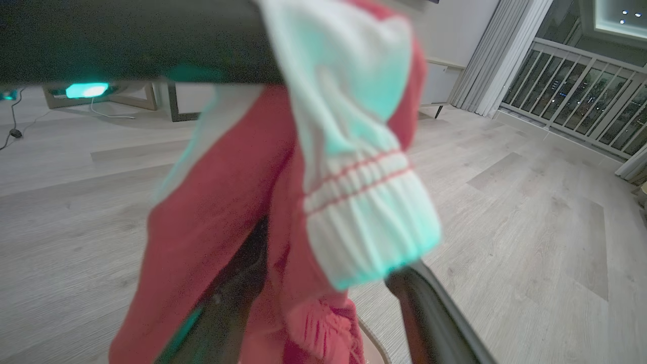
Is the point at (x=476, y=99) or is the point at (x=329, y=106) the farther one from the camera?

The point at (x=476, y=99).

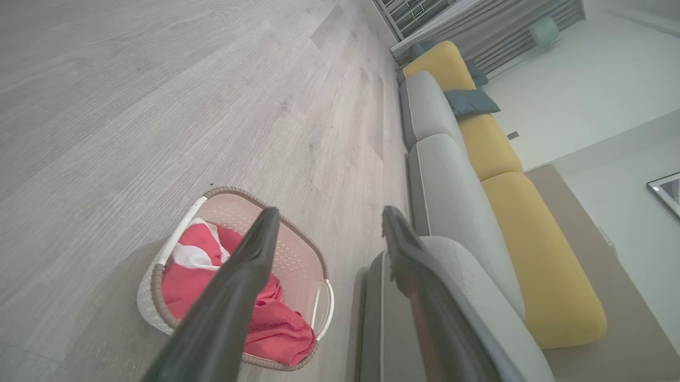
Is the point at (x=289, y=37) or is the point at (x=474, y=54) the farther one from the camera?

The point at (x=474, y=54).

